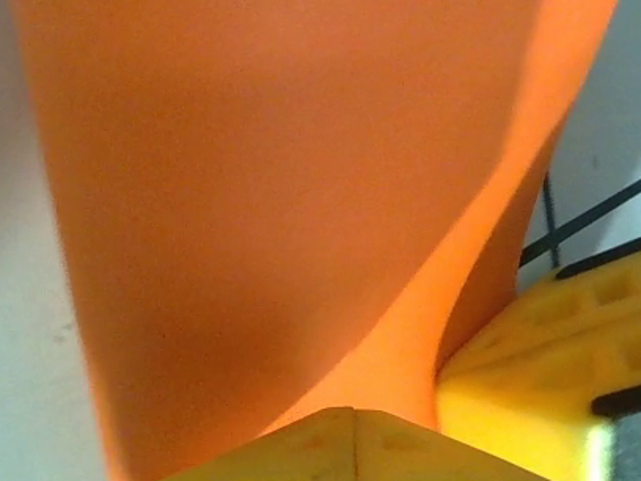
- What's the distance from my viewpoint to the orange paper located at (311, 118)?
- About 96 millimeters.
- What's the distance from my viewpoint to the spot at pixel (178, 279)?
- About 88 millimeters.
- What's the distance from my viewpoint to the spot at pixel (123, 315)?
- About 86 millimeters.
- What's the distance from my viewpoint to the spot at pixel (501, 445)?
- About 113 millimeters.
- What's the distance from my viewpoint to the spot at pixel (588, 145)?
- About 161 millimeters.
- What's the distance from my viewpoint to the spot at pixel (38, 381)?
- About 82 millimeters.
